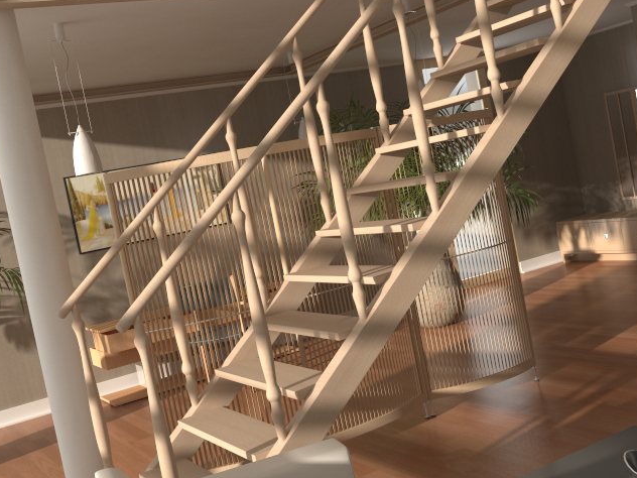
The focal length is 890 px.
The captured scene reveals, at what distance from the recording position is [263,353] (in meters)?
3.21

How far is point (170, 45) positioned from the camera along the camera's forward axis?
6067mm

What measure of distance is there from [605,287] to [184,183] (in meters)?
3.78

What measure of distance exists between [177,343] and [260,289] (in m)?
0.45

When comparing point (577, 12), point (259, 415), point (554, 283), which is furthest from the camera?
point (554, 283)

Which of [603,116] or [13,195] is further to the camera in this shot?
[603,116]

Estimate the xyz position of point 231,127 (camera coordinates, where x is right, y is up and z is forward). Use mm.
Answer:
(-401, 517, 4179)

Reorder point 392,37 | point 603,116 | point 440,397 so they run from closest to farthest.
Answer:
point 440,397, point 392,37, point 603,116

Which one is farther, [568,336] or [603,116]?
[603,116]

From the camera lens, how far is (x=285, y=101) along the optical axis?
326 inches

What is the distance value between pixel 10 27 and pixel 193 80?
12.6 ft

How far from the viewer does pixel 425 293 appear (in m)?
7.33

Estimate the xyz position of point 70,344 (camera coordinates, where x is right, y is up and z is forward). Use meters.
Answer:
(-1.09, -0.46, 4.08)

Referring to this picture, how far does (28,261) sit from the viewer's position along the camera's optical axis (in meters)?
4.03

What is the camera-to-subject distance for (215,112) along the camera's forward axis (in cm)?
798

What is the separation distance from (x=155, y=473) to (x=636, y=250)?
6176 mm

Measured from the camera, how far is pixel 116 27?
5159 mm

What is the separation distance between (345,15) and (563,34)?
2445mm

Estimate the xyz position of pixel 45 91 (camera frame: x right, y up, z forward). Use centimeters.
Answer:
(-211, 115, 714)

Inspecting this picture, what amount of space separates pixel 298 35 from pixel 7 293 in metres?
3.02

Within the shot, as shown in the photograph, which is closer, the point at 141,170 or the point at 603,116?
the point at 141,170

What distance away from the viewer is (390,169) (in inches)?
179

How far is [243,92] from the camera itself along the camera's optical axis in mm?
4207
